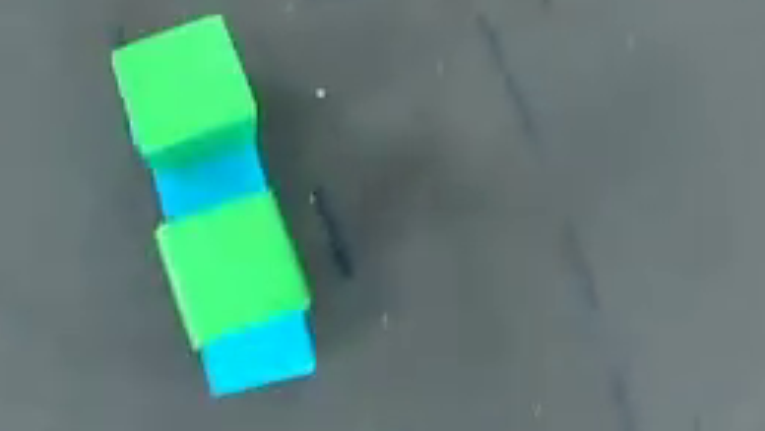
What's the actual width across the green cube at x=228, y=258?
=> 0.029 m
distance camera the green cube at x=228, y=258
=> 0.143 m
